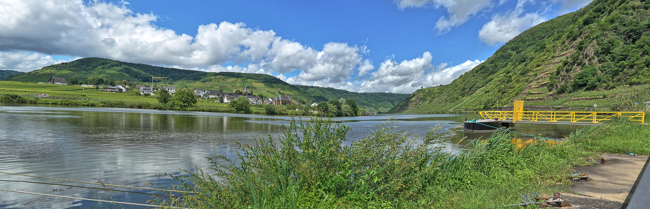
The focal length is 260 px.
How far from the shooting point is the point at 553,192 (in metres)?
4.89

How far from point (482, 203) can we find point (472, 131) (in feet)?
93.4

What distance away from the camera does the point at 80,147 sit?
15.4 metres

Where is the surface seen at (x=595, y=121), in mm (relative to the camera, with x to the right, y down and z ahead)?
(25621, 1567, 24219)

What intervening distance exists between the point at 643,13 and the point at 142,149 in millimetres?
124786

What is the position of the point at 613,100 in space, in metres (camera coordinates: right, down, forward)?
(35.21, -0.54, 31.16)

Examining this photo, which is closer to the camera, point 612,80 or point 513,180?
point 513,180

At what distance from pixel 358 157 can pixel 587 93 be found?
86.2 m

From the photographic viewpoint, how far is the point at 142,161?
40.2 ft

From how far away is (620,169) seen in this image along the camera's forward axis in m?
6.75

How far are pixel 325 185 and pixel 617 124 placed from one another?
19.0m

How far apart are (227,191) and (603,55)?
10418 centimetres

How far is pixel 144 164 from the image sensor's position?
11.7 metres

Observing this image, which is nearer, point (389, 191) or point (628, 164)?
point (389, 191)

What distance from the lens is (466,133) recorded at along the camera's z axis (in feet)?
94.1

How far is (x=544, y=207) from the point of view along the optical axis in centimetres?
413

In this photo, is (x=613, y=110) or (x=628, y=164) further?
(x=613, y=110)

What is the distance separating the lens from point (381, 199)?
4.40 metres

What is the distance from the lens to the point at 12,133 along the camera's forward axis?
19.6 meters

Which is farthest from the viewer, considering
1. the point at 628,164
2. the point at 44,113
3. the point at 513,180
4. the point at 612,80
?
the point at 612,80

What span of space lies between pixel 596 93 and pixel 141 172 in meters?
86.8

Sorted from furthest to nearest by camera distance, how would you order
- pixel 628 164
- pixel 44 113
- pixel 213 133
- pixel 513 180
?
pixel 44 113
pixel 213 133
pixel 628 164
pixel 513 180

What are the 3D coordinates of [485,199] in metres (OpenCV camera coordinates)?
(2.86, 1.70, 4.56)
